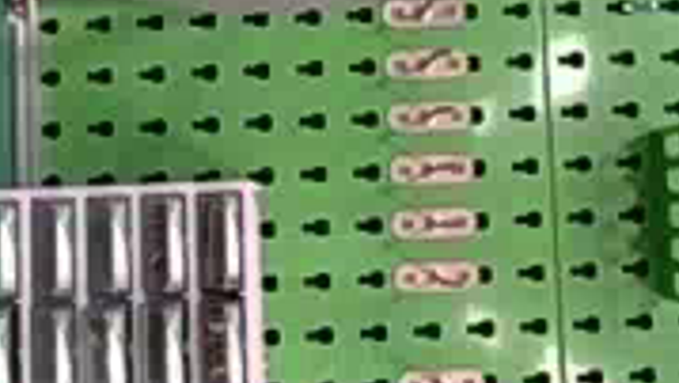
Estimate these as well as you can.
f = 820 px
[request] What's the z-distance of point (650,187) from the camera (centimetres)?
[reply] Its depth is about 78.7 cm.
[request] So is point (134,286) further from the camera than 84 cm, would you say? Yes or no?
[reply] no
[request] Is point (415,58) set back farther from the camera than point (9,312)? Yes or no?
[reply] yes
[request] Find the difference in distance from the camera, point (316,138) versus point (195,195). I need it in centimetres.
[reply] 16.2 cm behind.
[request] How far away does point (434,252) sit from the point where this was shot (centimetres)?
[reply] That's 77.8 cm.
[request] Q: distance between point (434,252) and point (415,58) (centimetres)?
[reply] They're about 18.3 cm apart.
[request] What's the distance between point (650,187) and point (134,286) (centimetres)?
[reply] Straight line: 48.4 cm.
